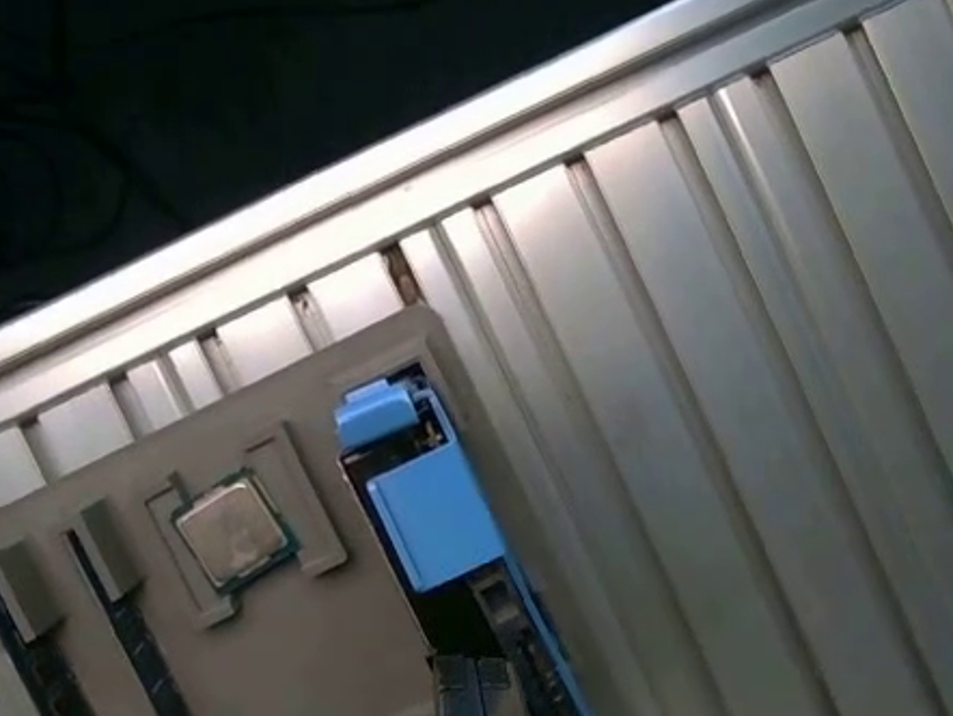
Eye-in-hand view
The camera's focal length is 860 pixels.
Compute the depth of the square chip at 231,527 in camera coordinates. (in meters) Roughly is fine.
0.32 meters.
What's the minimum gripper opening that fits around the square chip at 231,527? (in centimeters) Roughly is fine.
3 centimeters.
